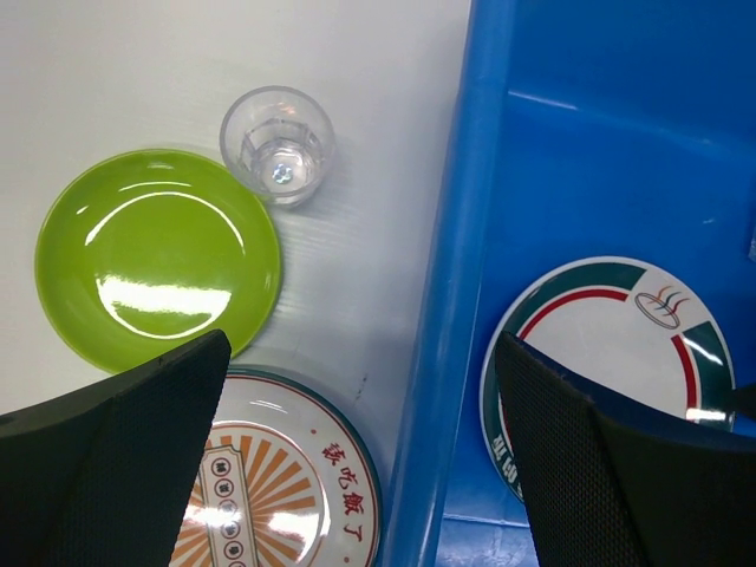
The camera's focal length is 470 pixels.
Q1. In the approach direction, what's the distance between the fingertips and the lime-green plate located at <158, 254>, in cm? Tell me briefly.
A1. 13.1 cm.

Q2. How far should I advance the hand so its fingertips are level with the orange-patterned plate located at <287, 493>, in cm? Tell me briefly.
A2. About 1.0 cm, forward only.

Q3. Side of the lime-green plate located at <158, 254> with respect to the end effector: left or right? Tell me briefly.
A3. The lime-green plate located at <158, 254>? left.

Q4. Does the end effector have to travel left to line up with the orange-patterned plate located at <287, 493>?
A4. yes

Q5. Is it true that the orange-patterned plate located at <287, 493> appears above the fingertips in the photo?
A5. No.

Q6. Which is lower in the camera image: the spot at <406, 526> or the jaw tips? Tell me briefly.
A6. In the camera image, the spot at <406, 526> appears lower than the jaw tips.

